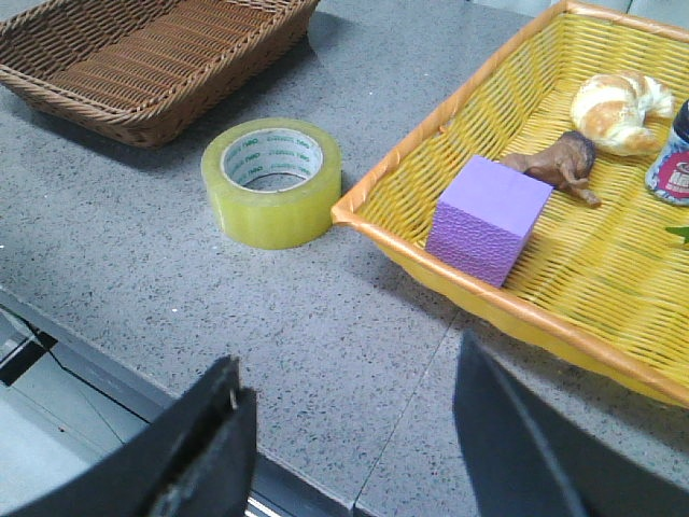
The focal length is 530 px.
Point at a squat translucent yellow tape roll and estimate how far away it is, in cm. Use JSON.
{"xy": [271, 171], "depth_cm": 48.2}
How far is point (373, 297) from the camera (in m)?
0.39
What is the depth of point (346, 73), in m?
0.59
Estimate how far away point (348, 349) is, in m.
0.36
